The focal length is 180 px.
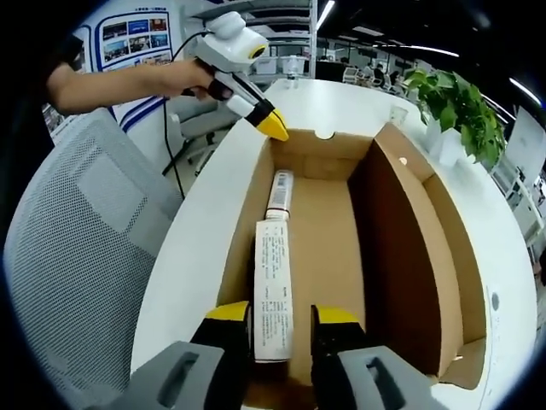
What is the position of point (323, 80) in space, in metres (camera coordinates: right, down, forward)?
(0.341, -1.102, 1.090)

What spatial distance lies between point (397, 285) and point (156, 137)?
1985 mm

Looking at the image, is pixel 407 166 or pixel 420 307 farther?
pixel 407 166

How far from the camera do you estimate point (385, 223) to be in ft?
0.60

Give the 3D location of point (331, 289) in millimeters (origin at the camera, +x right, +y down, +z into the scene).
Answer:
(56, 76, 183)

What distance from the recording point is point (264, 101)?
0.21 m

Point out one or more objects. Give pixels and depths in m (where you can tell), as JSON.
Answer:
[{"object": "grey mesh chair", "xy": [77, 256]}, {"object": "potted plant", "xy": [456, 98]}, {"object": "open brown shoe box", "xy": [401, 248], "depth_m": 0.147}, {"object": "white printed tube", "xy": [273, 290], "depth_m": 0.121}]

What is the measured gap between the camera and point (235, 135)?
1.355ft

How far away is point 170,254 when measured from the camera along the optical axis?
0.21 meters

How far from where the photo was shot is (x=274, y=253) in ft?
0.47

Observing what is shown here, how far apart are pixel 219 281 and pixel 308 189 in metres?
0.18

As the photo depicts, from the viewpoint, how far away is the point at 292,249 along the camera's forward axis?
8.40 inches

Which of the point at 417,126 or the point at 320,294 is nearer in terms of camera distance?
the point at 320,294

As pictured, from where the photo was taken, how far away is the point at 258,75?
163.2cm

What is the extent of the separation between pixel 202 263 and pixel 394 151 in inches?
12.73

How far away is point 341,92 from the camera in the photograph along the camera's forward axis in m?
0.80

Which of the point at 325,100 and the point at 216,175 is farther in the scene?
the point at 325,100

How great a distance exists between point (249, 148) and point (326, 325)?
1.202 ft
